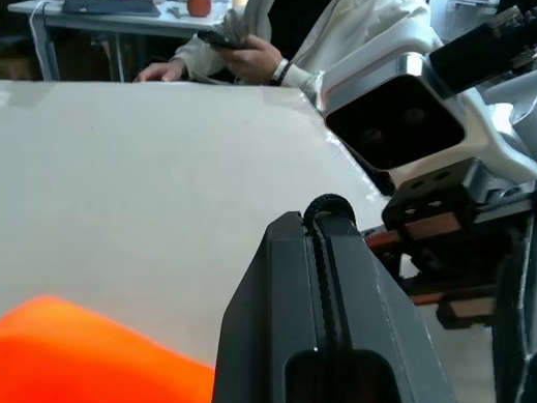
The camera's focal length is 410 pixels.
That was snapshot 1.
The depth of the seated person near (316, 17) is 35.6 inches.
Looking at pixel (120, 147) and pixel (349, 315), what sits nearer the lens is pixel (349, 315).
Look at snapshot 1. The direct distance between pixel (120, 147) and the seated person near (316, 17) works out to 25.7 inches.
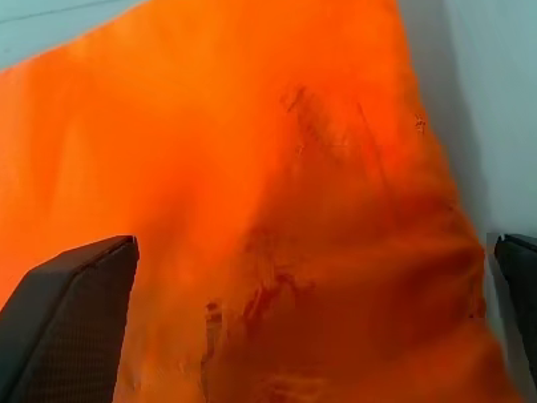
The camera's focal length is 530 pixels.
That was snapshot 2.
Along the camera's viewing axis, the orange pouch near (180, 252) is 4.5 inches out.
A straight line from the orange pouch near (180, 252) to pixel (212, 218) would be 0.4 inches long.
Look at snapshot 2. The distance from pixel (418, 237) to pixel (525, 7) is 2.6 inches.
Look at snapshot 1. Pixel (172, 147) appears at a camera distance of 17.0 inches.
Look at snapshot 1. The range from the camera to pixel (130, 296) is 9.9 inches.
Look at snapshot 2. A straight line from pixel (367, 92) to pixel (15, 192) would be 4.0 inches long.
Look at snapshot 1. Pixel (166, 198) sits 13.7 inches from the camera.
